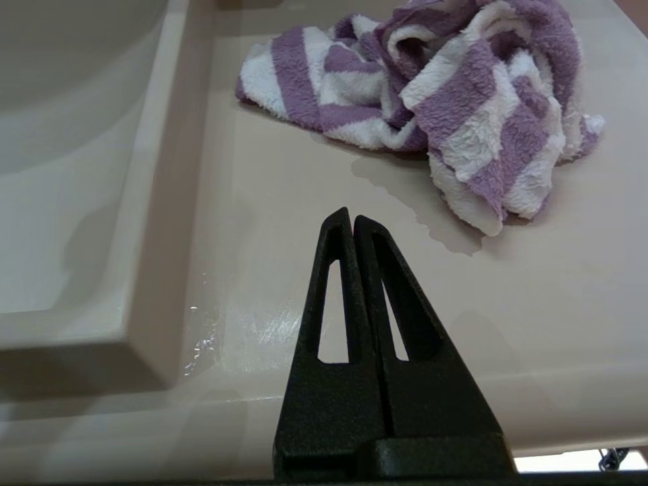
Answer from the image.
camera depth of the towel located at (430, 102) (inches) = 9.2
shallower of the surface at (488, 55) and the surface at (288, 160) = surface at (488, 55)
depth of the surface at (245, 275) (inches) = 9.7
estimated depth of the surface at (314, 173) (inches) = 11.3
